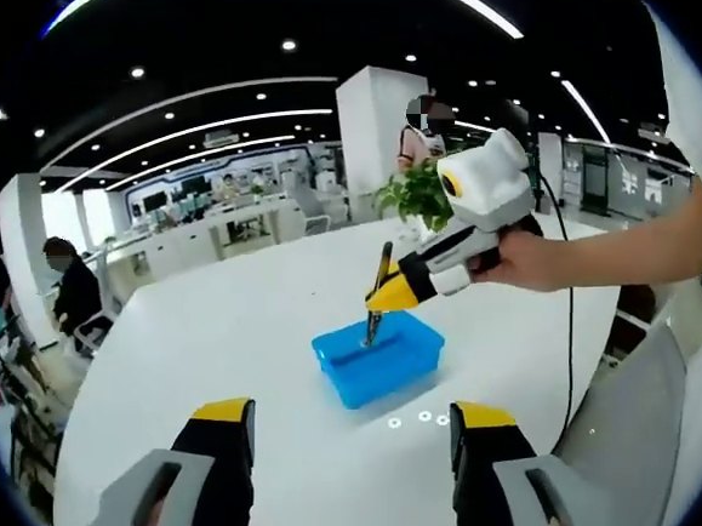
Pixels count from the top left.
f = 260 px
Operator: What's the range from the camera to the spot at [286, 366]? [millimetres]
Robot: 398
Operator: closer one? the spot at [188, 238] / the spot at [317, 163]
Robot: spot at [188, 238]
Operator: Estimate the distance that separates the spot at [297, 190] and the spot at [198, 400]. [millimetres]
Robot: 2851
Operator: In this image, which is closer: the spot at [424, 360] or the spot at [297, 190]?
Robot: spot at [424, 360]
